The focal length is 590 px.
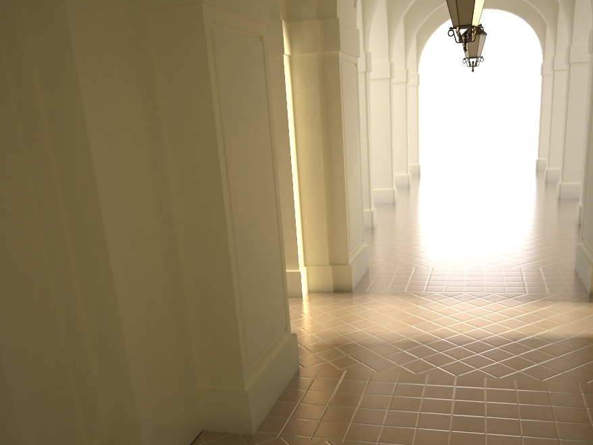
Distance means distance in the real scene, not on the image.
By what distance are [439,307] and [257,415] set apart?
387cm

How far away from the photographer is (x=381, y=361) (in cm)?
660

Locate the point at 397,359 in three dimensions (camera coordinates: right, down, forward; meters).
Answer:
(1.16, 1.56, 6.63)

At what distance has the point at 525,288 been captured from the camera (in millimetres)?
8896

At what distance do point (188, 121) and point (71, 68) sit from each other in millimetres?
1088

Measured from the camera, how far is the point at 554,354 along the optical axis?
641 centimetres

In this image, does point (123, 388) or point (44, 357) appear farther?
point (123, 388)

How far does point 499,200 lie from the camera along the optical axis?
17241mm

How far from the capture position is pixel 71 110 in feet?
13.1

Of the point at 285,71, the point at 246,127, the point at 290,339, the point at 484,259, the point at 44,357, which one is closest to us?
the point at 44,357

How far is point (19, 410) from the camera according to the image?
368 centimetres

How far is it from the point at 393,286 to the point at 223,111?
538 cm

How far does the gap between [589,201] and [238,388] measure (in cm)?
651

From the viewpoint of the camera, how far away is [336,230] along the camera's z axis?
9.36 meters

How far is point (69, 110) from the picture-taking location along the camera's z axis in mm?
3988

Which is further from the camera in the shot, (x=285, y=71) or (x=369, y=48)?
(x=369, y=48)

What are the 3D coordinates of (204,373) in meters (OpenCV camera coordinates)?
(-0.84, 1.37, 5.27)

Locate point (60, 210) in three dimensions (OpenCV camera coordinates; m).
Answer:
(-1.61, -0.08, 4.13)

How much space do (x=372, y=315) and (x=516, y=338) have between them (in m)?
2.01

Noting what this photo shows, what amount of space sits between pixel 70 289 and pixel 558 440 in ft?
13.3

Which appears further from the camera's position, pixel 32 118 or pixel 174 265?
pixel 174 265

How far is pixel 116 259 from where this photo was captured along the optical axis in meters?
4.20

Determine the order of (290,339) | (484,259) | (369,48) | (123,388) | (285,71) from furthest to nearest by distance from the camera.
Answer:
(369,48), (484,259), (285,71), (290,339), (123,388)
